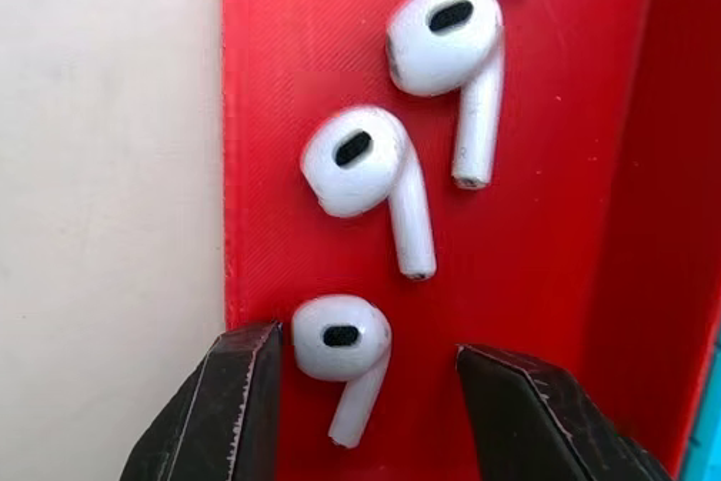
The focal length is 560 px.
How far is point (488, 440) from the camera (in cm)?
9.4
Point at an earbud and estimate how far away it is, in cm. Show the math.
Position in the image: (446, 33)
Endpoints: (396, 84), (503, 84)
Apparent span = 503 - 396 = 107 px
Actual span ≈ 1.7 cm
Distance from the camera = focal length × actual span / apparent span = 560 × 1.7 / 107 = 8.9 cm
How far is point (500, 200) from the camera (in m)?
0.100
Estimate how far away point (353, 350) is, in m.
0.093
